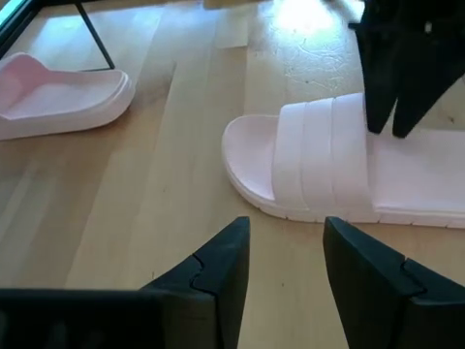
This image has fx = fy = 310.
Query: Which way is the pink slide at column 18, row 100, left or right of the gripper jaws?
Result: left
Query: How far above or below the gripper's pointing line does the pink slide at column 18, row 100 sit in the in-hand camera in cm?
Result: 1.5 cm up
